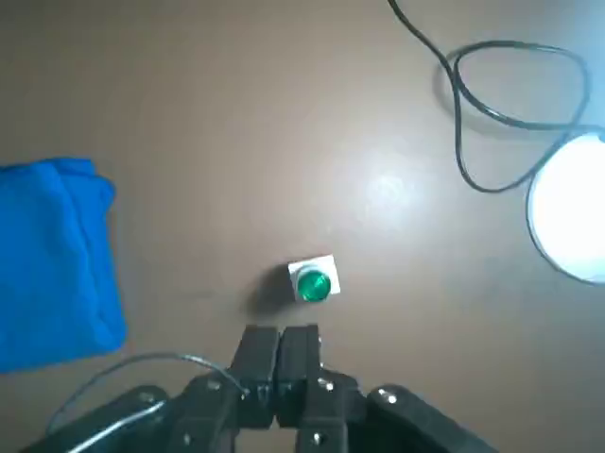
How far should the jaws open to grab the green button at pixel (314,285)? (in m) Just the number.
0.02

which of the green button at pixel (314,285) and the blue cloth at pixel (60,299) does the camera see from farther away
blue cloth

